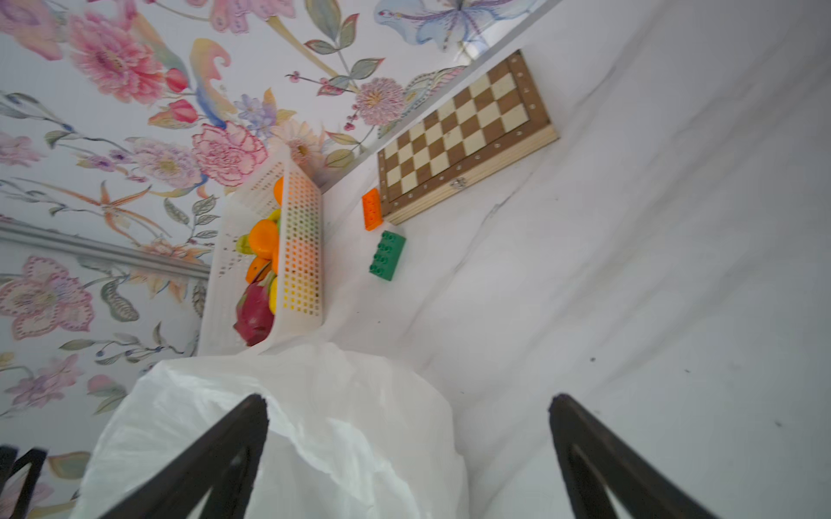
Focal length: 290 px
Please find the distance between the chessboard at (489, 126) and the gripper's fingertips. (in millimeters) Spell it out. three hundred thirty-three millimetres
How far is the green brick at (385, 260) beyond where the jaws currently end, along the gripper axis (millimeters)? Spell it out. two hundred ninety-eight millimetres
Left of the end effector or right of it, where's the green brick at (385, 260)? left
